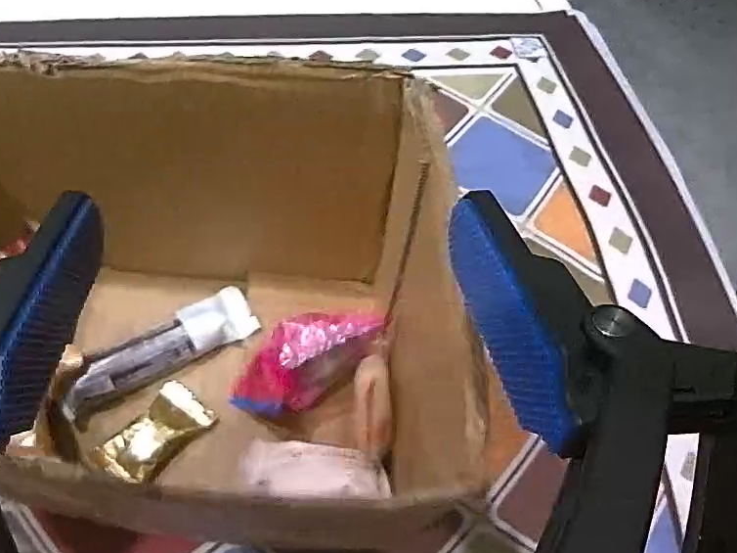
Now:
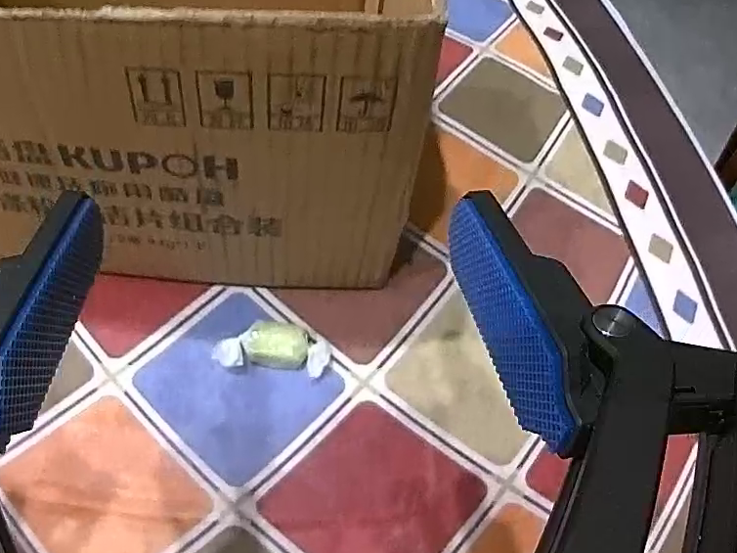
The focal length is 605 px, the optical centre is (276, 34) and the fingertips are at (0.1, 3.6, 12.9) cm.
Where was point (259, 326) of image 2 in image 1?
out of view
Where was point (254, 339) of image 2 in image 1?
out of view
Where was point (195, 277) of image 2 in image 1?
[188, 530]
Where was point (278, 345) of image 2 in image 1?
out of view
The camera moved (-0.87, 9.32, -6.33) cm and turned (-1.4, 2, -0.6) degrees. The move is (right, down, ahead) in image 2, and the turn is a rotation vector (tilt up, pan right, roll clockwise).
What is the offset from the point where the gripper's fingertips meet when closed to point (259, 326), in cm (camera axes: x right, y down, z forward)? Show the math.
Match in image 1: out of view, so can't triangulate
Depth by eye: about 22.8 cm
Right of the camera: about -0.7 cm
Down from the camera: about 12.0 cm
From the fingertips = (right, down, depth) - fingertips = (-0.7, 12.0, 22.8) - (0.1, 3.6, 12.9) = (-0.8, 8.4, 9.9) cm
Between the fingers? no
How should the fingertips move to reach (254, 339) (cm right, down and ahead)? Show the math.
Match in image 1: out of view, so can't triangulate
Depth by eye: about 22.3 cm
Right of the camera: about -0.9 cm
Down from the camera: about 12.4 cm
From the fingertips = (right, down, depth) - fingertips = (-0.9, 12.4, 22.3) - (0.1, 3.6, 12.9) = (-1.0, 8.8, 9.4) cm
Between the fingers? no
